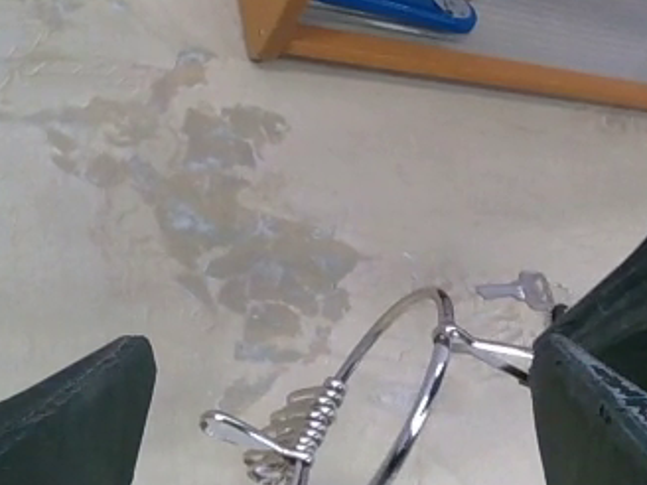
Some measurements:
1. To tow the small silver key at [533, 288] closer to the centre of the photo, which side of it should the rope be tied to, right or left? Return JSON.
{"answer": "left"}
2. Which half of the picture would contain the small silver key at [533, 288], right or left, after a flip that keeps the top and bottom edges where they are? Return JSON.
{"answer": "left"}
